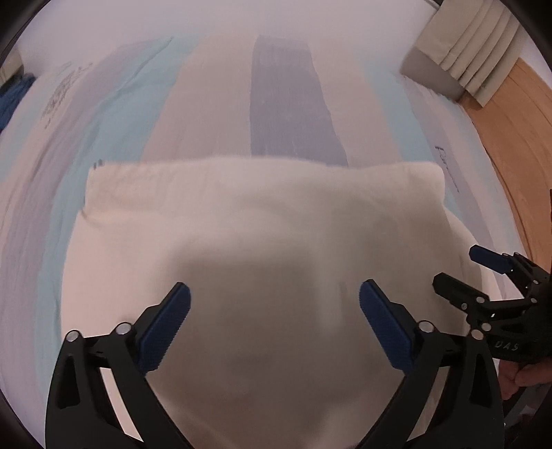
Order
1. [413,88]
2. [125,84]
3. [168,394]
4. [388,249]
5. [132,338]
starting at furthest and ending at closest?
[413,88] → [125,84] → [388,249] → [168,394] → [132,338]

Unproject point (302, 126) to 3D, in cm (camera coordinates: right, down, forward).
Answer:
(4.6, -16.9, 33.0)

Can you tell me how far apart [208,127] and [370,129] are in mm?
303

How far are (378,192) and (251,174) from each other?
0.153 meters

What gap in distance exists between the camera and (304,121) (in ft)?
1.100

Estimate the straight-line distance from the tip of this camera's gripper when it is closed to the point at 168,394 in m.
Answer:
0.147

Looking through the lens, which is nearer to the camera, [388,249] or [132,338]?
[132,338]

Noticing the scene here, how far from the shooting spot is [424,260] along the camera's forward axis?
0.211 meters

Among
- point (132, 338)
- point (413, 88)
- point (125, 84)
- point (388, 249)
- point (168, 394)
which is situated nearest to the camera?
point (132, 338)

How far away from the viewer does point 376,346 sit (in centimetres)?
16.4

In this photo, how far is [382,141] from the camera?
1.170 ft

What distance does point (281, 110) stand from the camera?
0.335 meters

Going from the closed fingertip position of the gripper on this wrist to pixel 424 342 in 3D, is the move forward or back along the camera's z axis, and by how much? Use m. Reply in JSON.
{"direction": "back", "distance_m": 0.076}

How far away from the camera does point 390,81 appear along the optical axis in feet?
1.527

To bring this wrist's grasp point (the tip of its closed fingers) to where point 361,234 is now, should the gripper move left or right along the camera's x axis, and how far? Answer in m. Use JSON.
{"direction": "right", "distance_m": 0.090}

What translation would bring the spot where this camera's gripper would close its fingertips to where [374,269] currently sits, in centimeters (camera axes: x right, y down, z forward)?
(10.2, 0.9, 6.6)

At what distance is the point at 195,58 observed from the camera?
0.352 meters

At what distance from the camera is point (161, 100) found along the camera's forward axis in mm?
293

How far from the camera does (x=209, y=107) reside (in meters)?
0.308

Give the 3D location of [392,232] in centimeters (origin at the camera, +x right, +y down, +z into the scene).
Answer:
(13.4, 0.7, 21.7)

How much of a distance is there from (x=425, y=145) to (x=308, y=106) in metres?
0.300

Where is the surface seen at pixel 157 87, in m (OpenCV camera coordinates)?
(-0.231, -0.272, 0.303)

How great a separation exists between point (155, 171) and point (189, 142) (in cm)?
9.0

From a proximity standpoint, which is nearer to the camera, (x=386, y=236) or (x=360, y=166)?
(x=386, y=236)

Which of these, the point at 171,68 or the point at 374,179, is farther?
the point at 171,68

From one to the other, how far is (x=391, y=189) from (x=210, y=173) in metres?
0.220

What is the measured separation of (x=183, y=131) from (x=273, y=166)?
0.556 feet
